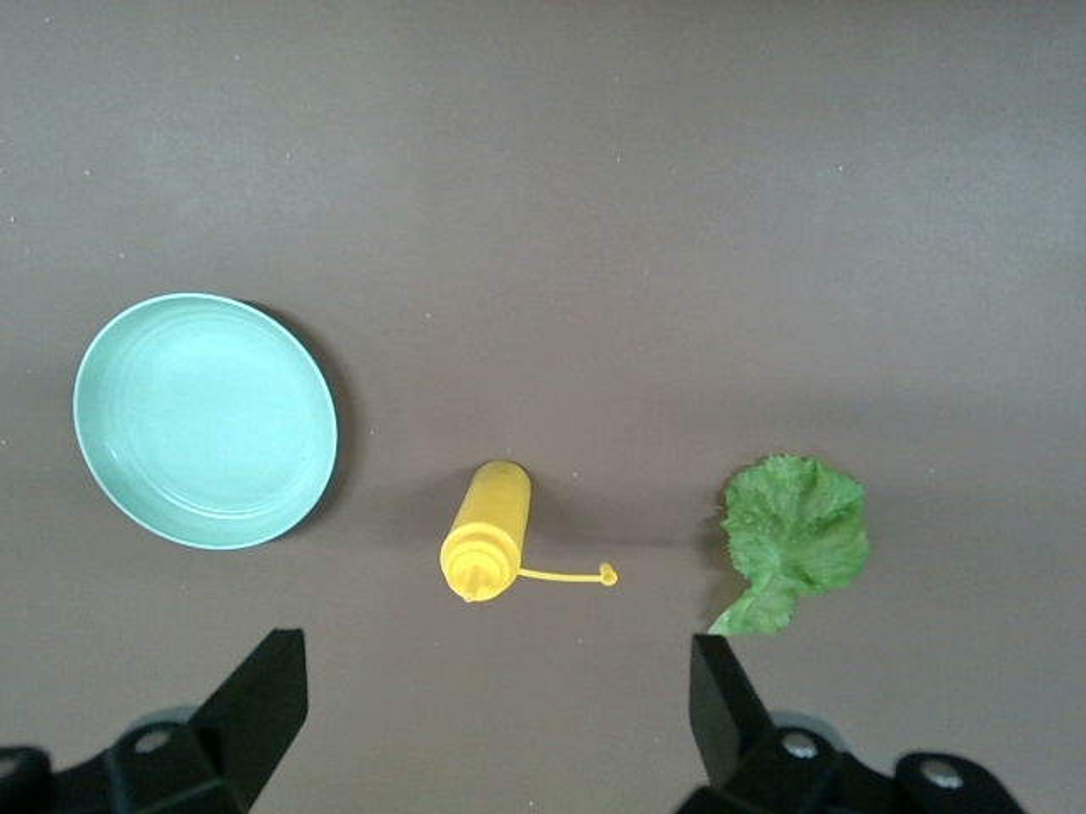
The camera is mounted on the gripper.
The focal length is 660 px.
If a robot sorting these two by position mixed up its rule and ordered them right-to-left instead of left-to-right, which comes first, the yellow squeeze bottle at (484, 543) or the lettuce?
=> the lettuce
Packing a shelf left to right in the order shown in the photo, does the yellow squeeze bottle at (484, 543) go in before or after the lettuce?
=> before
